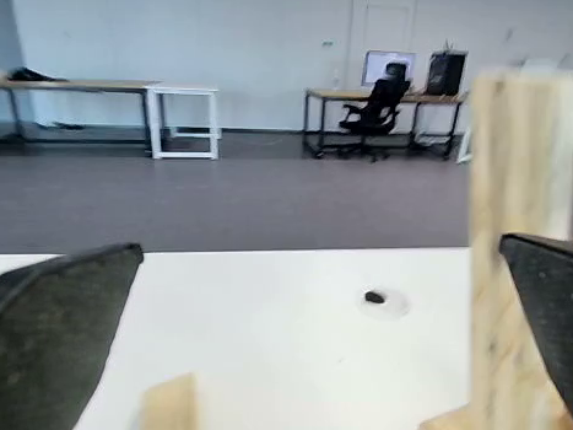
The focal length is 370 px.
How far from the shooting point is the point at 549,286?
3.05 inches

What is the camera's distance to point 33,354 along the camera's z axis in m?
0.060

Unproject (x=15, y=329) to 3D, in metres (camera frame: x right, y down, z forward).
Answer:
(-0.042, 0.018, 0.057)

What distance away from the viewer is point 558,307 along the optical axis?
74 millimetres

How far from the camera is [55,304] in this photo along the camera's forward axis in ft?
0.215

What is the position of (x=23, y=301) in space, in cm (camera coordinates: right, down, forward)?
(-4.2, 1.4, 5.9)

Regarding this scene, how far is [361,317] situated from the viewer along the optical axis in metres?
0.402

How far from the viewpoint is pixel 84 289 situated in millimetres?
73

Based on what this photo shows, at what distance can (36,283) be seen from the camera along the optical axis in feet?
0.204

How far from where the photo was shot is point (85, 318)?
73mm

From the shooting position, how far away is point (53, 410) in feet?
0.205

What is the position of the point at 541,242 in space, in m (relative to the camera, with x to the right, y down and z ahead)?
(0.057, 0.006, 0.082)
